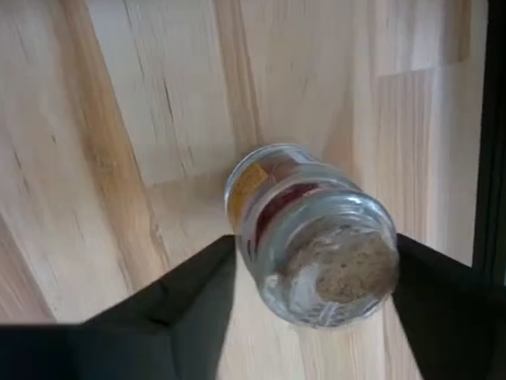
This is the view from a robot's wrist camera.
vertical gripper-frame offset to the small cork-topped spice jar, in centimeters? You need 1.8 cm up.
